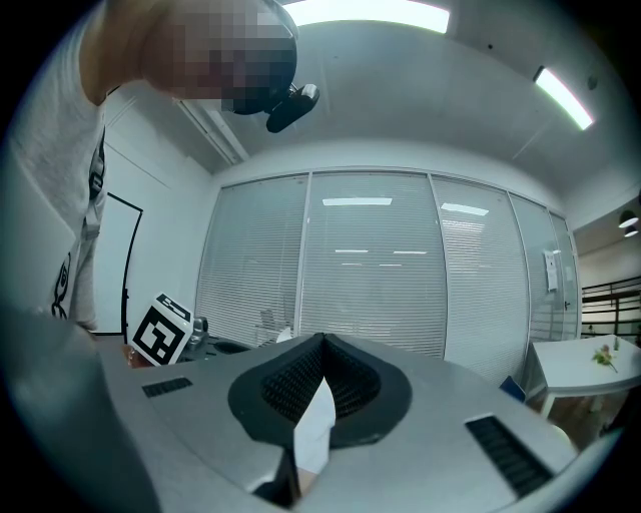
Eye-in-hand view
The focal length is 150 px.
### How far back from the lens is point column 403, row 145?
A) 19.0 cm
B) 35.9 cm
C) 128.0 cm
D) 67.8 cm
C) 128.0 cm

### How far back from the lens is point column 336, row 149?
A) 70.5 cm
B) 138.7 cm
B) 138.7 cm

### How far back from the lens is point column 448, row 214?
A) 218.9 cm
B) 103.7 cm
B) 103.7 cm

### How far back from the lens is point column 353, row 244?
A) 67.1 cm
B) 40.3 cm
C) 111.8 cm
C) 111.8 cm

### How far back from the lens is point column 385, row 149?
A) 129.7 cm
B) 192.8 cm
A) 129.7 cm

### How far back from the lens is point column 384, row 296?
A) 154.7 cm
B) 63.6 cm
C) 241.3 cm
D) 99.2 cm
D) 99.2 cm

